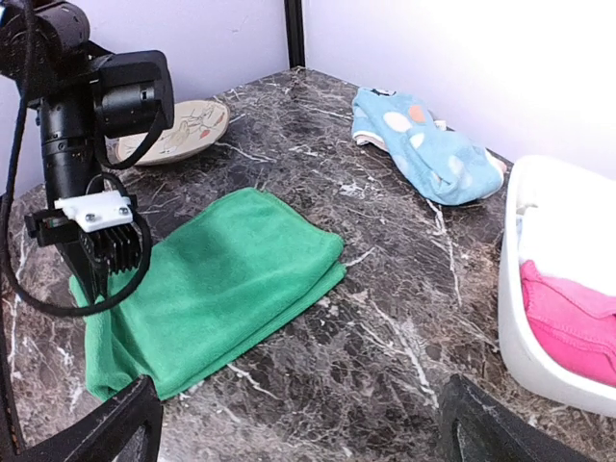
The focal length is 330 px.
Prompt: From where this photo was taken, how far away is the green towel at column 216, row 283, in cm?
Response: Close to 29.7 cm.

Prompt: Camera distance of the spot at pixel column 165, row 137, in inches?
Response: The spot at pixel column 165, row 137 sits about 19.7 in away.

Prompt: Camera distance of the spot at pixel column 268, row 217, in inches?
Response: I'd estimate 13.8 in.

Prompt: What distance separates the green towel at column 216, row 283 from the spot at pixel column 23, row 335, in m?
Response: Roughly 0.249 m in a straight line.

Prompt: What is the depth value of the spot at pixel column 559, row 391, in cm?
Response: I'd estimate 17.0 cm.

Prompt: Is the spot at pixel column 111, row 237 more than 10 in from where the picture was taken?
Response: Nope

